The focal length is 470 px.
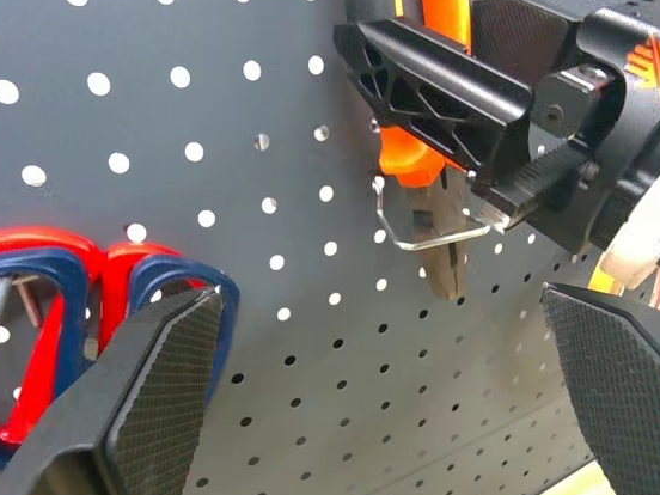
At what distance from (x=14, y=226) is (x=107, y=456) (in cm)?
10.3

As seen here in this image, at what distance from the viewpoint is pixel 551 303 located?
99 millimetres

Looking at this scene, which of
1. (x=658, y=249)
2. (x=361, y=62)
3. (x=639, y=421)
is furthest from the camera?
(x=361, y=62)

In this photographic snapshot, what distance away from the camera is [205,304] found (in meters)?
0.091

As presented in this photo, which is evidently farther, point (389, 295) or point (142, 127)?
point (389, 295)

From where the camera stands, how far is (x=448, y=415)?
0.855ft

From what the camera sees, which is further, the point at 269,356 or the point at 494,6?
the point at 269,356

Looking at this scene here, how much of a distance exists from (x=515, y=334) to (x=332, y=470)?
12.5 centimetres

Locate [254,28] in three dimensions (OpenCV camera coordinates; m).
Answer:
(-0.023, -0.068, 0.146)

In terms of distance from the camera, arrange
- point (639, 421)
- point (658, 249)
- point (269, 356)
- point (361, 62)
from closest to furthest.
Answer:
point (639, 421) → point (658, 249) → point (361, 62) → point (269, 356)

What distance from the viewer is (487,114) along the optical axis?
108 millimetres

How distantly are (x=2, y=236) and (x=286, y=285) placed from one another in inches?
3.58

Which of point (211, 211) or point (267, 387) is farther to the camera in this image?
point (267, 387)

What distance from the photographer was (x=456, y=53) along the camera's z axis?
0.115 meters

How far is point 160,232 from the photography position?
155 mm

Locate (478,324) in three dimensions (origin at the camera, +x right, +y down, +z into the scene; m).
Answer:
(0.079, 0.041, 0.244)

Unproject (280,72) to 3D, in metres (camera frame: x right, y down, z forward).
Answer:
(-0.016, -0.057, 0.154)

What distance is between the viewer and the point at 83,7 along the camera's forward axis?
126mm

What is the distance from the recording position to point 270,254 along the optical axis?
0.174 metres

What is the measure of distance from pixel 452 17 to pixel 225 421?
17.4 cm

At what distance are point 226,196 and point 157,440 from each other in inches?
3.99

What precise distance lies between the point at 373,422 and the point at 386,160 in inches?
5.50

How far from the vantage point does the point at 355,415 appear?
226 millimetres
